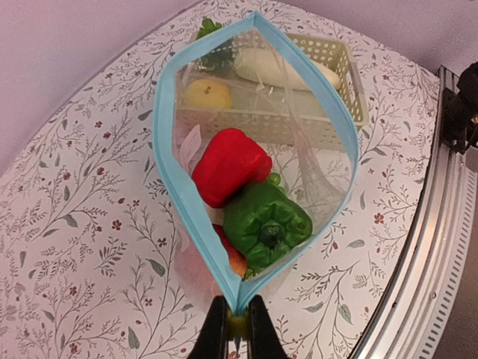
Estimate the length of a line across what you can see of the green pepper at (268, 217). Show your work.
True size: about 6.3 cm
Edge pixels: (232, 244), (291, 201)
Size in pixels = sqrt((291 - 232)^2 + (244 - 201)^2) = 73 px
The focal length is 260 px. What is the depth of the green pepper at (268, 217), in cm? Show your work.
Depth = focal length * true size / size in pixels = 260 * 6.3 / 73 = 22.4 cm
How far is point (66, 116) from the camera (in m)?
0.46
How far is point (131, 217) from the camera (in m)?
0.36
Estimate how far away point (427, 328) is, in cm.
25.9
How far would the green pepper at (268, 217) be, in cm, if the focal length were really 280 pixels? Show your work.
Depth = focal length * true size / size in pixels = 280 * 6.3 / 73 = 24.2 cm
